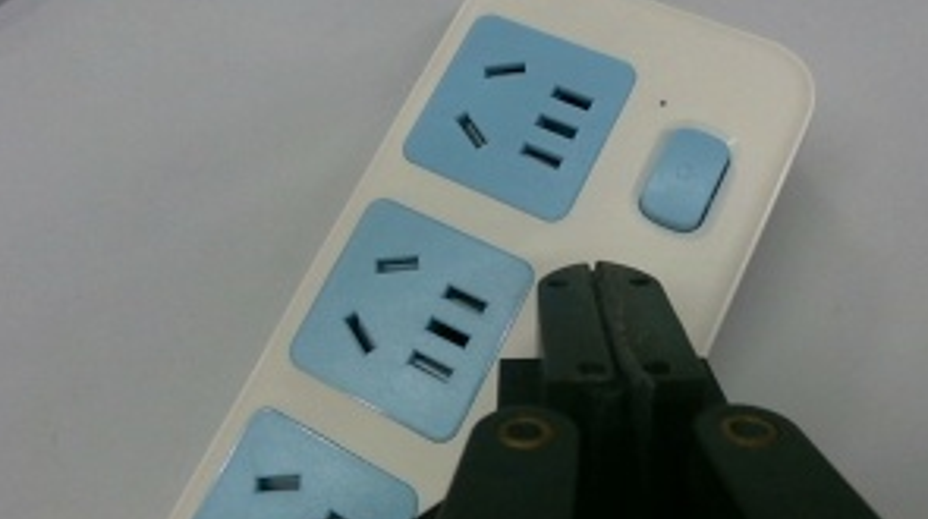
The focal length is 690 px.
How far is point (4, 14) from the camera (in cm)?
19.1
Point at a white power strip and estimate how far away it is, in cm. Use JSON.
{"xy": [533, 275], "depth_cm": 11.8}
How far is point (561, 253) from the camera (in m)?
0.12
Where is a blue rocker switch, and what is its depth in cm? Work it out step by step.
Location: (684, 177)
Opposite edges: (664, 223), (703, 134)
Size in the image = sqrt((703 - 664)^2 + (223 - 134)^2) = 97 px
Actual size: about 1.8 cm
Distance from the camera = focal length * actual size / size in the image = 690 * 1.8 / 97 = 12.8 cm
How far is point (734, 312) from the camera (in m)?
0.14
